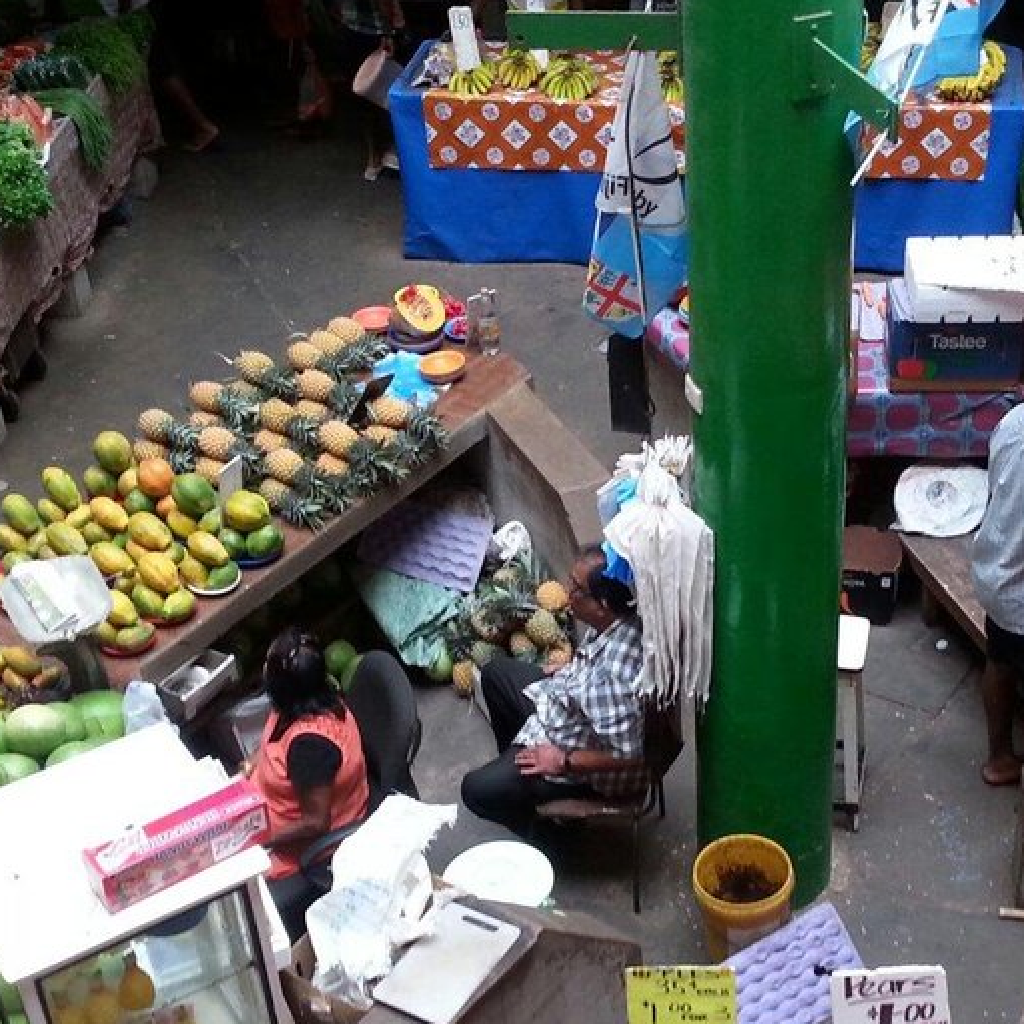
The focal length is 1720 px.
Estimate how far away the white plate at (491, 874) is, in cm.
528.1
